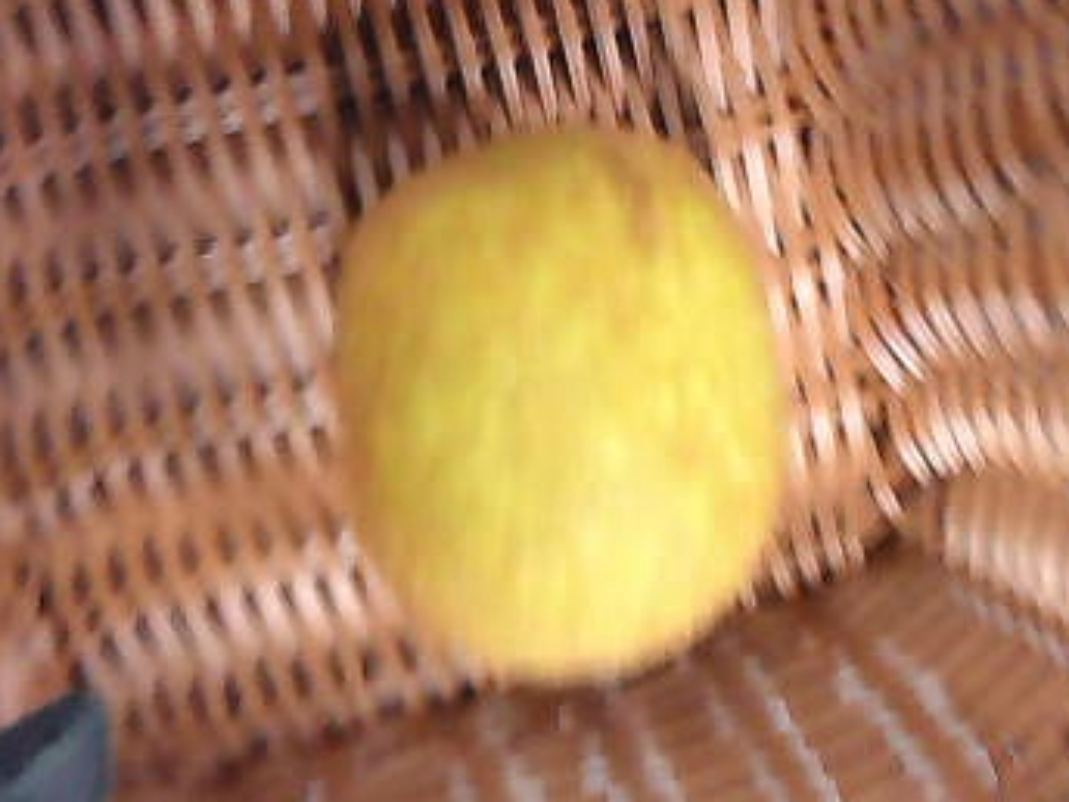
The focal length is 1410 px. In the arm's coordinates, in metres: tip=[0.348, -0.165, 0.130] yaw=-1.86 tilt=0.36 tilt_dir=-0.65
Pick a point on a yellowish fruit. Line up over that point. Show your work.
Yellowish fruit: at (564, 399)
Spot straight below the gripper: (595, 621)
Gap right in the image ≈ -0.004 m
Gap up in the image ≈ 0.027 m
Image right, in the arm's axes = (cos(yaw), sin(yaw)) = (cos(-1.86), sin(-1.86)) = (-0.285, -0.958)
Image up, in the arm's axes = (-sin(yaw), cos(yaw)) = (0.958, -0.285)
Move = gap right * image right + gap up * image up = -0.004 * (-0.285, -0.958) + 0.027 * (0.958, -0.285) = (0.027, -0.004) m
Target = tip + move = (0.348, -0.165) + (0.027, -0.004) = (0.375, -0.169) m
Length of the move = sqrt(0.027^2 + (-0.004)^2) = 0.027 m
Lined up before moving (within 0.02 m)? 0.027 >= 0.02, so no
